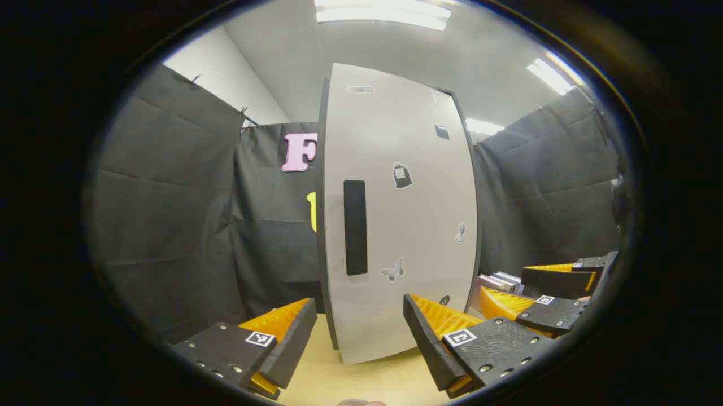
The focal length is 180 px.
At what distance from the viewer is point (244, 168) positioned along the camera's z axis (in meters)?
1.066

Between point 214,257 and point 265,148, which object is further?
point 265,148

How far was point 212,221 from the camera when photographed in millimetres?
828

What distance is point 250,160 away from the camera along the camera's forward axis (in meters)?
1.099

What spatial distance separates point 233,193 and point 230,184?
85mm

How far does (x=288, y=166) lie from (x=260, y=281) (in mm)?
916

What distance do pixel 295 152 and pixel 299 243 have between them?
72.3 centimetres

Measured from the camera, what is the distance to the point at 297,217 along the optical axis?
110.0cm

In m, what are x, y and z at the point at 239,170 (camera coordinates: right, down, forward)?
(-0.848, -0.290, 1.048)

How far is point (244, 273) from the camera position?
948 mm

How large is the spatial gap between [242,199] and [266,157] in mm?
385

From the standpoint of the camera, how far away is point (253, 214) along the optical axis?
3.384 feet

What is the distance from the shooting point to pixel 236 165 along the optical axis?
1053 mm

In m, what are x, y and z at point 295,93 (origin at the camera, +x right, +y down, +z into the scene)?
(-0.990, -1.955, 2.116)

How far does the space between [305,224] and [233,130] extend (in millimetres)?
1011

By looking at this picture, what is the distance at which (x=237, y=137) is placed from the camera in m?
1.077

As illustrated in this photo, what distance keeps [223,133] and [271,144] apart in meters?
0.408

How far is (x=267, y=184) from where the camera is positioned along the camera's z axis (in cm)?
109.9

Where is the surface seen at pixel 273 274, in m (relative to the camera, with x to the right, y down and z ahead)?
(-0.555, 0.498, 0.990)

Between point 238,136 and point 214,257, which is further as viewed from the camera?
point 238,136
